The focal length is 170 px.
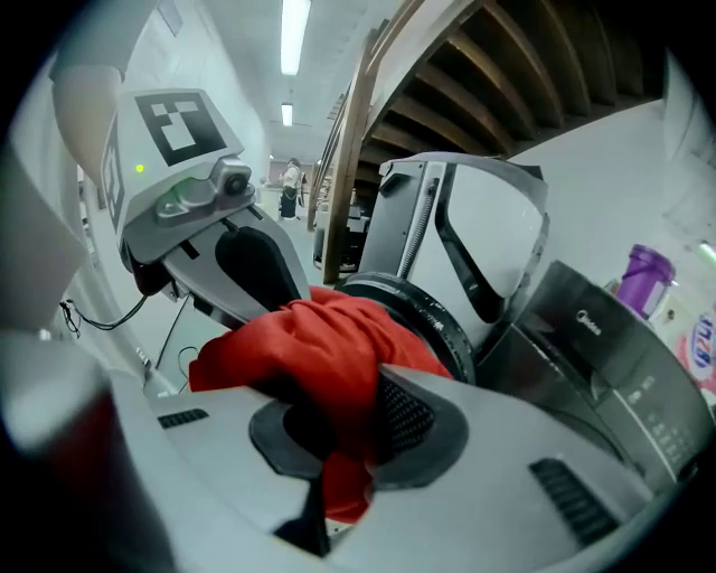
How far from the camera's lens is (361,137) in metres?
1.055

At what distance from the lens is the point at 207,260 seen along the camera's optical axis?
7.8cm

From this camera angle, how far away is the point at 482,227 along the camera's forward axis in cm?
41.1

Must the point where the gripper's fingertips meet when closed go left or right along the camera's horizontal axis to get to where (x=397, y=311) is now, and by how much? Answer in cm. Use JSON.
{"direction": "right", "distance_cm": 7.2}

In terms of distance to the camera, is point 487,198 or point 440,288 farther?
point 440,288

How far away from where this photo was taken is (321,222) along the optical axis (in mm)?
1627

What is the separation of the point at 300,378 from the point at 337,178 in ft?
4.643

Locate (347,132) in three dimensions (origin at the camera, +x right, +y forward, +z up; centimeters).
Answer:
(-11.9, 101.3, 112.0)

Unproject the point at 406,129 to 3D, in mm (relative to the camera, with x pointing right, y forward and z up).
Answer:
(347, 1054, 1230)

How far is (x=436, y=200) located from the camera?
0.489 meters

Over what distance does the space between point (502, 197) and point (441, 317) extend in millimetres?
387

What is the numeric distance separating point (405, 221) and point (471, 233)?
24.6 cm

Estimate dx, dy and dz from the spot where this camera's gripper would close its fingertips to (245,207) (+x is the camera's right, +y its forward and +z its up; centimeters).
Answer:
(-8.3, 0.1, 11.1)

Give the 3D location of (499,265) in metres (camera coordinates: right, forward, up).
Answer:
(0.394, 0.409, 0.048)

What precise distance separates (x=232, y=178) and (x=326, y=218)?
1.592 metres

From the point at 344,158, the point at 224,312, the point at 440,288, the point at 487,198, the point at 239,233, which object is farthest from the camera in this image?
the point at 344,158

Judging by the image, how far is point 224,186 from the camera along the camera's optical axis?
7.9cm

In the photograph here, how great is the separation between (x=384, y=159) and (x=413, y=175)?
109.4 centimetres

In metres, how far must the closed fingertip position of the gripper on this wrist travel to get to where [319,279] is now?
1.693

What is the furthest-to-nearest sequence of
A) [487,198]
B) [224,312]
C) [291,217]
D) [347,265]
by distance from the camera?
[291,217] > [347,265] > [487,198] > [224,312]

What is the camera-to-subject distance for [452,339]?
265 millimetres

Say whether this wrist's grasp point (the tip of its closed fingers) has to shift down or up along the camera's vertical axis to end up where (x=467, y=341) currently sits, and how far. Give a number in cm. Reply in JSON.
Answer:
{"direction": "down", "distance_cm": 5.4}

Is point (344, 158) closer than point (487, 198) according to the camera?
No

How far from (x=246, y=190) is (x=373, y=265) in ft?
2.373

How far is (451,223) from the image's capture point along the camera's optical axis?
471 mm

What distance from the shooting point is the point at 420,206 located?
542 millimetres
